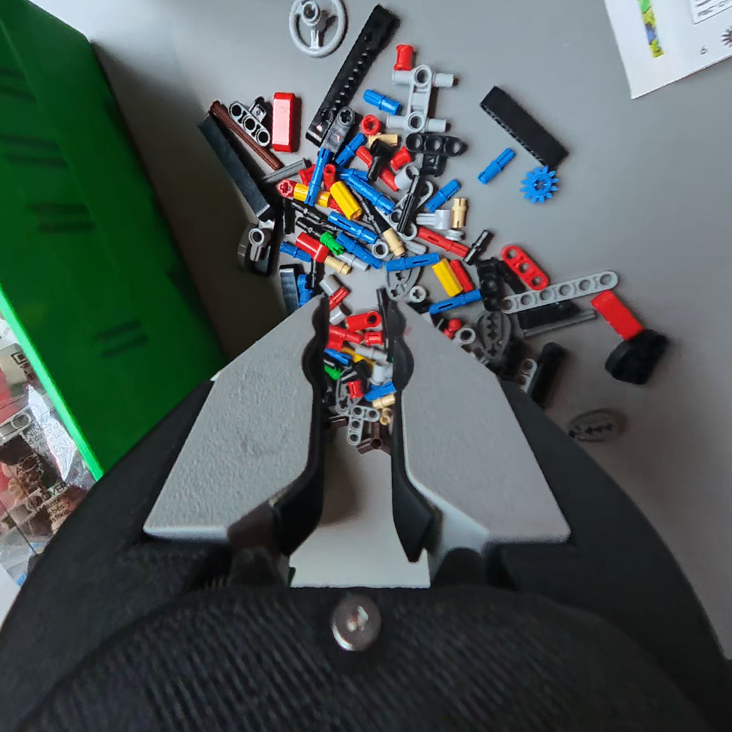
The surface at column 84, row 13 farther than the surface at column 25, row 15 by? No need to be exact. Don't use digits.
three centimetres
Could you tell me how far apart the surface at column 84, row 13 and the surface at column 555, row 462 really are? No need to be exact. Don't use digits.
twenty-six centimetres
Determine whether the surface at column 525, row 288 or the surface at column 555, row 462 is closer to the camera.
the surface at column 555, row 462
